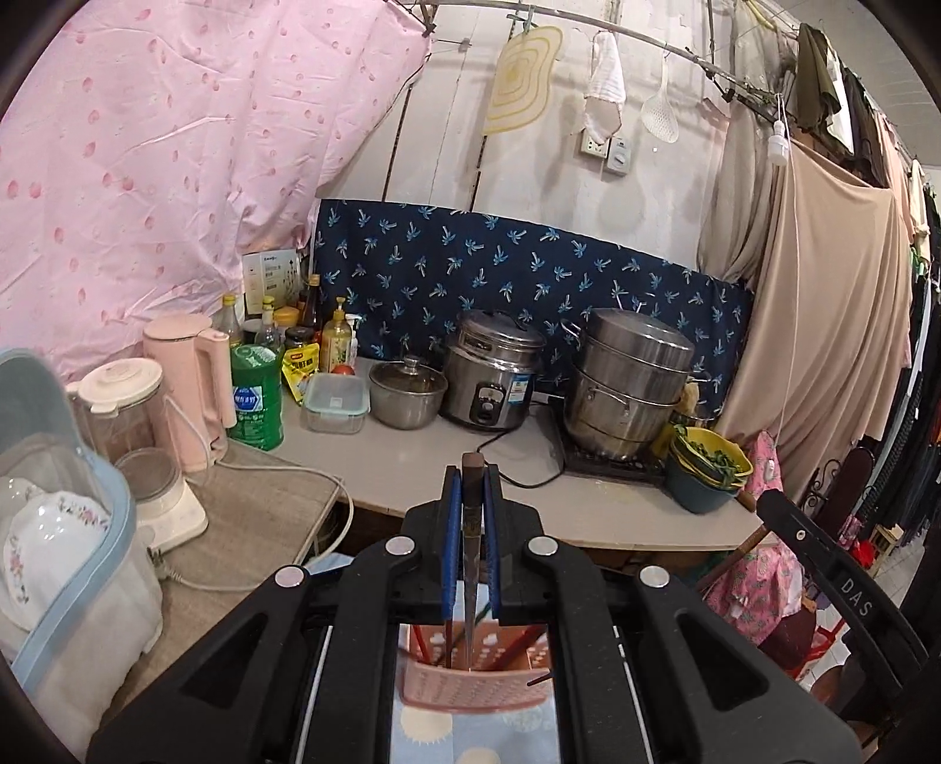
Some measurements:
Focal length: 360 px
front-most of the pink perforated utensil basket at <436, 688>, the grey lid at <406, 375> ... the pink perforated utensil basket
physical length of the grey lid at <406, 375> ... 7.3 in
